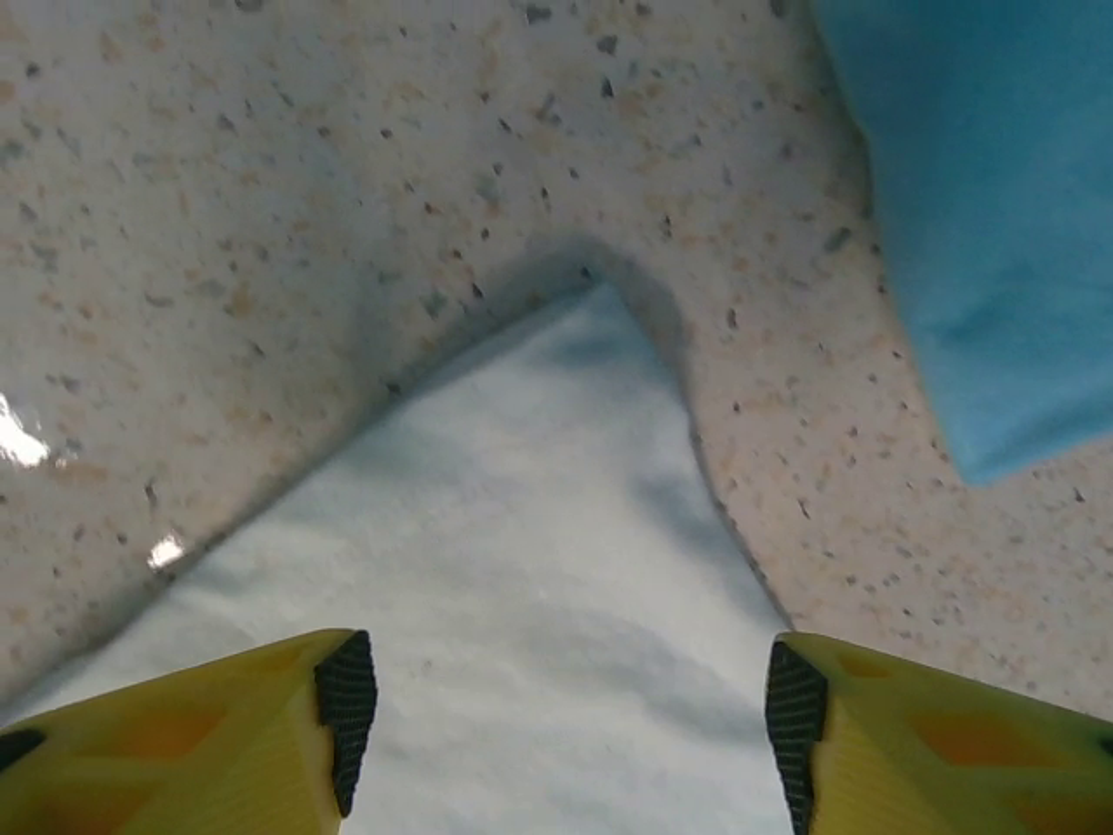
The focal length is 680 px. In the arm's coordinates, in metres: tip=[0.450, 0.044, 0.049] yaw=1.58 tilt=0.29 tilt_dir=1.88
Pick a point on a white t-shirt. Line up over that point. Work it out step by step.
White t-shirt: pixel (539, 576)
Spot straight below the gripper: (514, 531)
Error right in the picture ≈ 0.005 m
Error up in the picture ≈ -0.011 m
Picture right, in the arm's axes = (cos(yaw), sin(yaw)) = (cos(1.58), sin(1.58)) = (-0.009, 1.000)
Picture up, in the arm's axes = (-sin(yaw), cos(yaw)) = (-1.000, -0.009)
Move = error right × picture right + error up × picture up = 0.005 × (-0.009, 1.000) + (-0.011) × (-1.000, -0.009) = (0.011, 0.005) m
Goal = tip + move = (0.450, 0.044) + (0.011, 0.005) = (0.461, 0.049) m
Length of the move = √(0.011² + 0.005²) = 0.012 m
Lined up before moving (within 0.02 m)? 0.012 < 0.02, so yes
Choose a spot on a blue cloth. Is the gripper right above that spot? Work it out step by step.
Blue cloth: pixel (992, 209)
Spot straight below the gripper: (514, 531)
Error right in the picture ≈ 0.076 m
Error up in the picture ≈ 0.056 m
Picture right, in the arm's axes = (cos(yaw), sin(yaw)) = (cos(1.58), sin(1.58)) = (-0.009, 1.000)
Picture up, in the arm's axes = (-sin(yaw), cos(yaw)) = (-1.000, -0.009)
Move = error right × picture right + error up × picture up = 0.076 × (-0.009, 1.000) + 0.056 × (-1.000, -0.009) = (-0.057, 0.075) m
Goal = tip + move = (0.450, 0.044) + (-0.057, 0.075) = (0.393, 0.119) m
Length of the move = √((-0.057)² + 0.075²) = 0.094 m
Lined up (within 0.02 m)? 0.094 ≥ 0.02, so no
